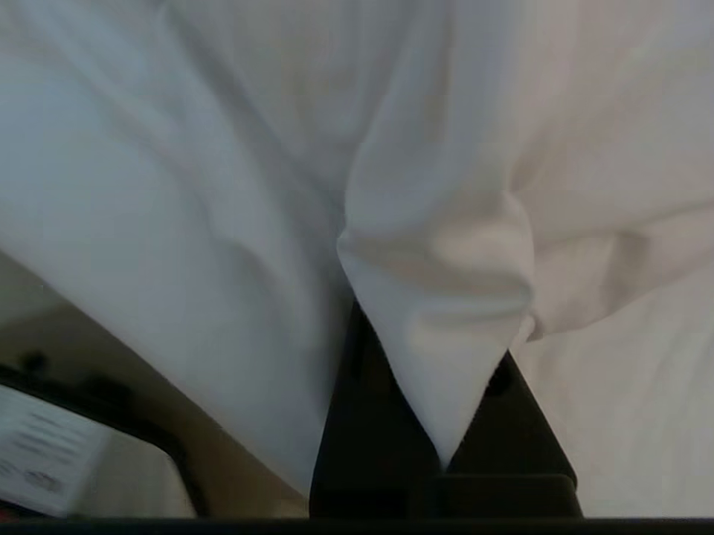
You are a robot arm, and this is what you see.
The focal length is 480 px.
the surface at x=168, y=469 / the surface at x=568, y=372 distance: 0.460 meters.
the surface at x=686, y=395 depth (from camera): 0.285 meters.
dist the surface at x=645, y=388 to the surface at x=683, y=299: 0.063 meters.
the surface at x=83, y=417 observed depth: 0.521 meters.
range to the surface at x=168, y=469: 0.544 meters.
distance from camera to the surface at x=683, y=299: 0.294 meters.
